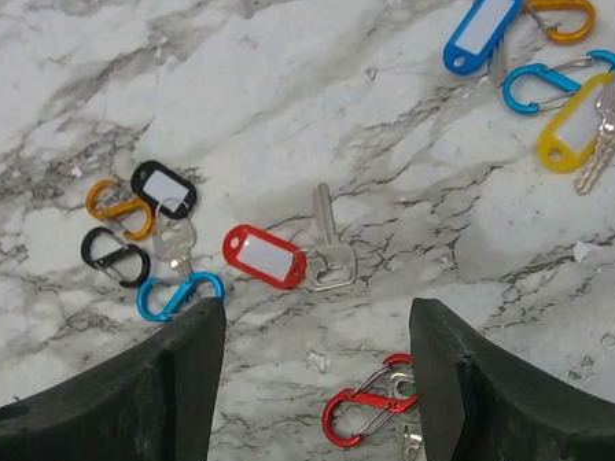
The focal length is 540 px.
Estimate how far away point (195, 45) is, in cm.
31.7
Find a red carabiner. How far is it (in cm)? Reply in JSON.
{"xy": [349, 397], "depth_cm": 23.2}
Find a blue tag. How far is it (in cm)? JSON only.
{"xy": [471, 44], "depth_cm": 25.5}
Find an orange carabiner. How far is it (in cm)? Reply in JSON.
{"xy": [563, 0], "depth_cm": 24.6}
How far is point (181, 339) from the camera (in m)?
0.109
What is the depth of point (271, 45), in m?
0.300
